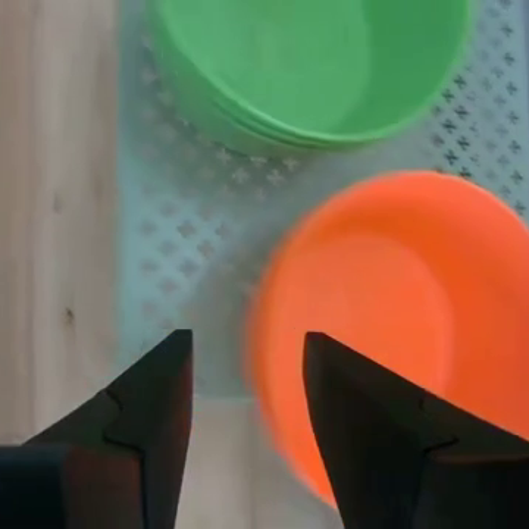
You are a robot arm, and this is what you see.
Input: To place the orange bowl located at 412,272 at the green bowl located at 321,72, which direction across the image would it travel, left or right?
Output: left
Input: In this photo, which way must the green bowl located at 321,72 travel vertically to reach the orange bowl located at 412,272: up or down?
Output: down
